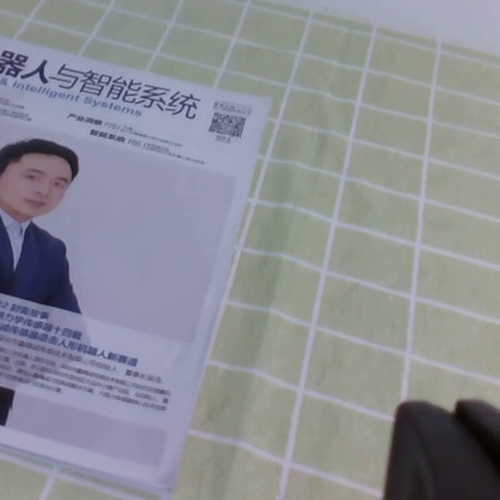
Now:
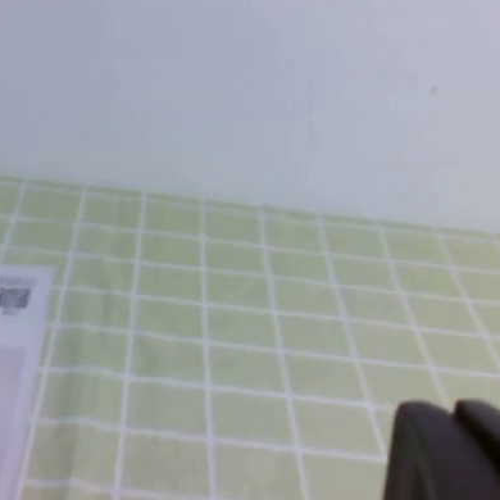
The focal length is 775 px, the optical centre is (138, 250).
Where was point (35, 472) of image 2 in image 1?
[237, 295]
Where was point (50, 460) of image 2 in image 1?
[252, 288]
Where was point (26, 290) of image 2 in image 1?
[241, 118]
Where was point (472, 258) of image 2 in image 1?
out of view
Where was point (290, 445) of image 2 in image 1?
[497, 318]
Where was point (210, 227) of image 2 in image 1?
[444, 75]
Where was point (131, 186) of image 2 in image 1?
[362, 18]
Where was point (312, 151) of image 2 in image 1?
out of view
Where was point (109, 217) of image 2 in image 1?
[334, 50]
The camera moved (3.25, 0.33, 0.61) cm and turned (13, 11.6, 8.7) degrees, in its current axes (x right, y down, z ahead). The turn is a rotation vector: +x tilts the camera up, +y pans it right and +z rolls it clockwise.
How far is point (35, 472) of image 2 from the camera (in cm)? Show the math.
Same point in image 1: (237, 295)
Lens distortion: small
Without the rotation = (237, 295) rotated by (-13, -11.6, -8.7) degrees = (100, 472)
Disparity in x = 100 − 35 = 65 px
Pixels from centre = 100 − 138 = -38 px
Depth = (focal length × move right − pixels from centre × move ahead) ÷ disparity = (775 × 3.25 − (-38) × 0.61) ÷ 65 = (2518.75 − (-23.18)) ÷ 65 = 2541.93 ÷ 65 = 39.1 cm
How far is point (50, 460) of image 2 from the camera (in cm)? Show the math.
Same point in image 1: (252, 288)
Lens distortion: small
Without the rotation = (252, 288) rotated by (-13, -11.6, -8.7) degrees = (114, 462)
Disparity in x = 114 − 50 = 64 px
Pixels from centre = 114 − 138 = -24 px
Depth = (focal length × move right − pixels from centre × move ahead) ÷ disparity = (775 × 3.25 − (-24) × 0.61) ÷ 64 = (2518.75 − (-14.64)) ÷ 64 = 2533.39 ÷ 64 = 39.6 cm
